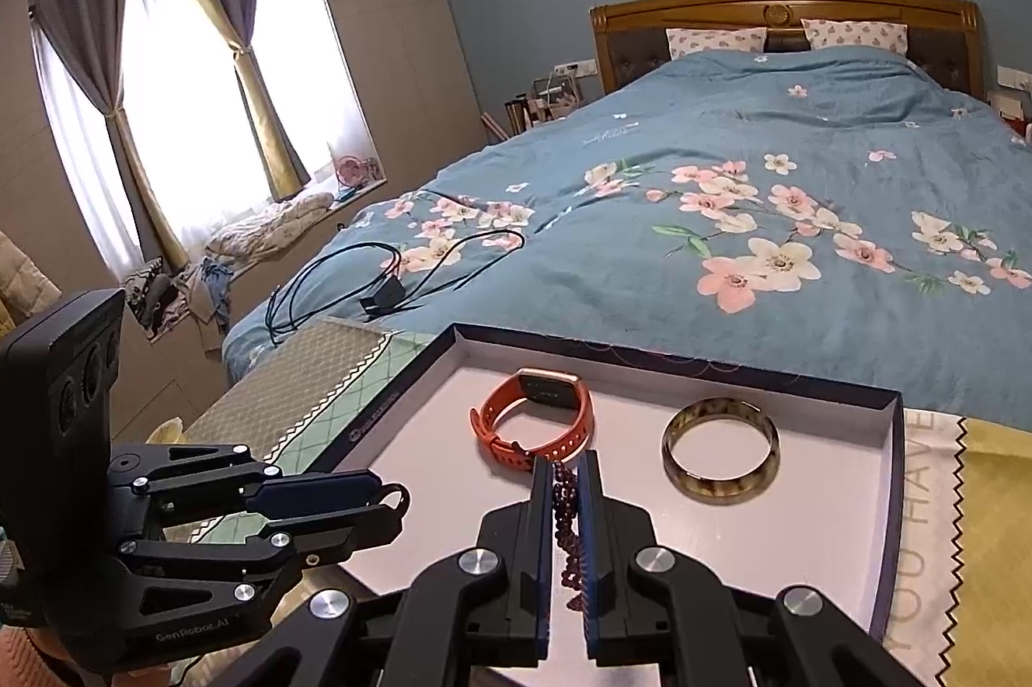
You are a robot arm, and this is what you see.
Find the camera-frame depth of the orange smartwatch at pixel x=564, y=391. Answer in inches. Approximately 11.0 inches
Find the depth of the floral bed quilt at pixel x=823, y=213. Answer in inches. Approximately 23.8 inches
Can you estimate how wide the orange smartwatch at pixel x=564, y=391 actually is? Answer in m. Approximately 0.066 meters
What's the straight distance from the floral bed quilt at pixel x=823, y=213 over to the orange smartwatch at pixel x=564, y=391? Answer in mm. Approximately 551 millimeters
